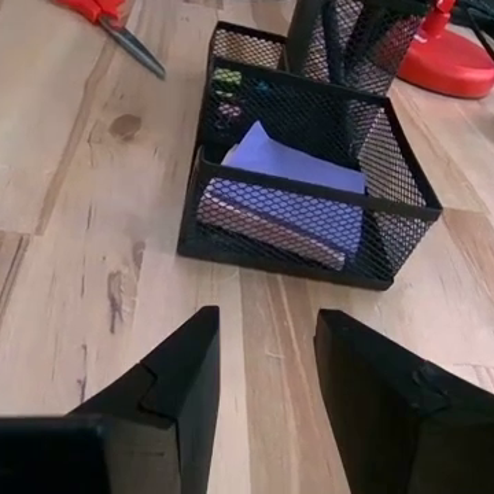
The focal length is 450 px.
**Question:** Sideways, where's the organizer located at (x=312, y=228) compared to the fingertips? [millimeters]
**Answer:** right 25 mm

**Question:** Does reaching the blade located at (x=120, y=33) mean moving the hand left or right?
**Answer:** left

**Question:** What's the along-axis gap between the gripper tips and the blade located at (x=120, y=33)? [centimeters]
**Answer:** approximately 30.3 cm

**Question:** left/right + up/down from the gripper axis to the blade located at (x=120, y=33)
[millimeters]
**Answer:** left 101 mm, up 92 mm

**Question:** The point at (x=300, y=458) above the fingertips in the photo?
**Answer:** no

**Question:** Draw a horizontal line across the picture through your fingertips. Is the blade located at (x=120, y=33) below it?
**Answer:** no

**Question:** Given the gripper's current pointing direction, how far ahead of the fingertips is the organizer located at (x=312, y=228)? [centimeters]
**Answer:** approximately 9.1 cm

